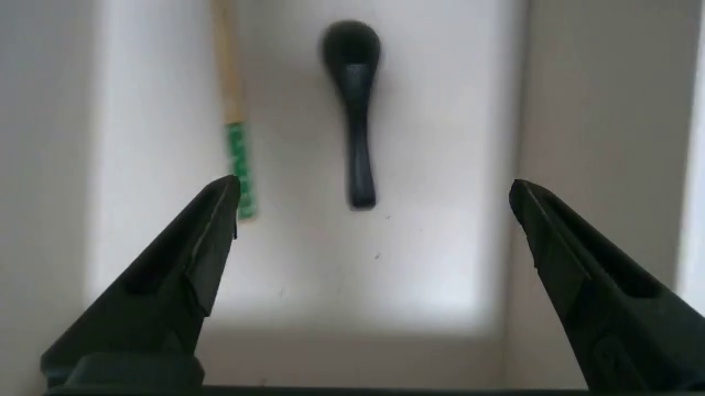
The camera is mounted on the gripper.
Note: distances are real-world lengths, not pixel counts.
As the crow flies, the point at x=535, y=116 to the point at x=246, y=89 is 8.0 inches.
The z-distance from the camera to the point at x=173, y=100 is 10.0 inches.
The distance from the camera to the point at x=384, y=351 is 11.0 inches.
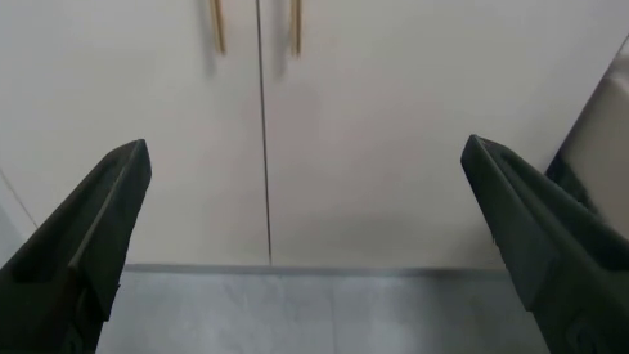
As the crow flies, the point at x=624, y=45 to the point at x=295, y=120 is 13.5 inches.
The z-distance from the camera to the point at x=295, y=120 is 19.7 inches.
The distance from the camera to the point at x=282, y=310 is 31.2 inches.
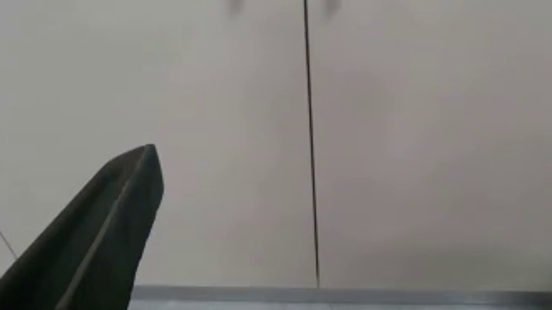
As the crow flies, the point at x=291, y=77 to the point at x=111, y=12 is 6.0 inches.
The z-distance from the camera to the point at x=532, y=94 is 18.3 inches.
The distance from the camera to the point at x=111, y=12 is 17.9 inches.
